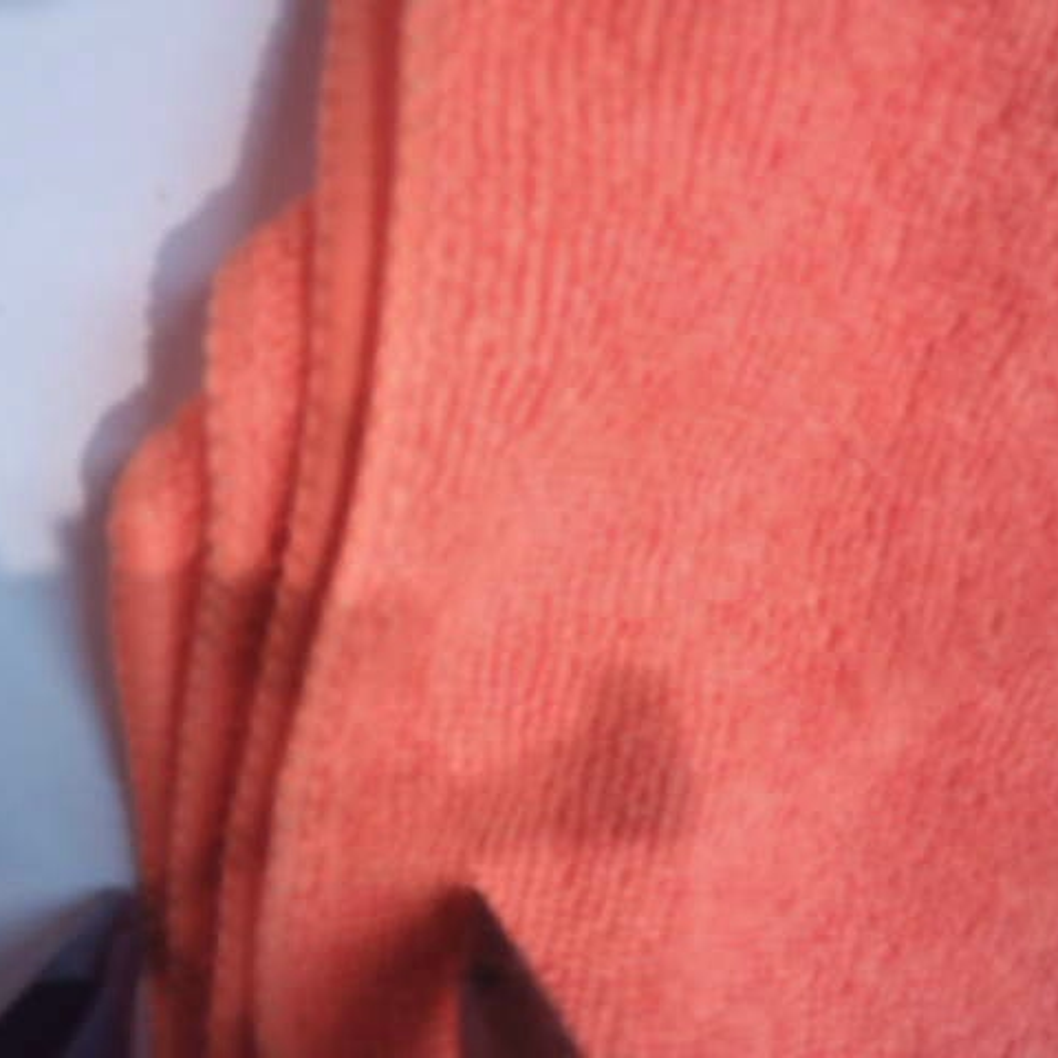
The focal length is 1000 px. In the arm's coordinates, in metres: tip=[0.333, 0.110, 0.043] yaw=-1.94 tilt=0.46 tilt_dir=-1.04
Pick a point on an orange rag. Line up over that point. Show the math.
Orange rag: at (600, 545)
Going straight down, the gripper lands at: (297, 932)
Error right in the image ≈ 0.029 m
Error up in the image ≈ 0.036 m
Image right, in the arm's axes = (cos(yaw), sin(yaw)) = (cos(-1.94), sin(-1.94)) = (-0.361, -0.933)
Image up, in the arm's axes = (-sin(yaw), cos(yaw)) = (0.933, -0.361)
Move = error right × image right + error up × image up = 0.029 × (-0.361, -0.933) + 0.036 × (0.933, -0.361) = (0.023, -0.040) m
Goal = tip + move = (0.333, 0.110) + (0.023, -0.040) = (0.356, 0.070) m
Length of the move = √(0.023² + (-0.040)²) = 0.046 m
Lined up to begin with (within 0.02 m)? 0.046 ≥ 0.02, so no
